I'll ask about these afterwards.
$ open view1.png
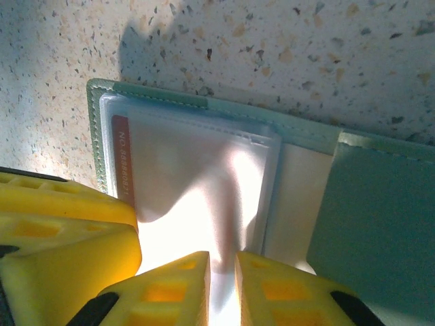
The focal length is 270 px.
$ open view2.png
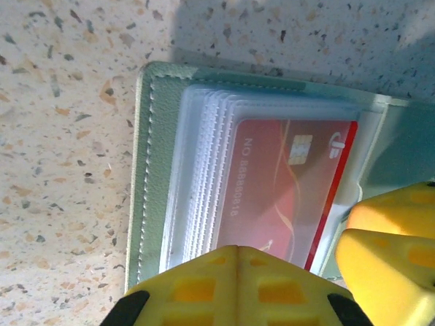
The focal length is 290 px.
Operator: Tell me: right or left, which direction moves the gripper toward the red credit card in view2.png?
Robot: Right
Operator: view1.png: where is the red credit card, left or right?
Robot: Left
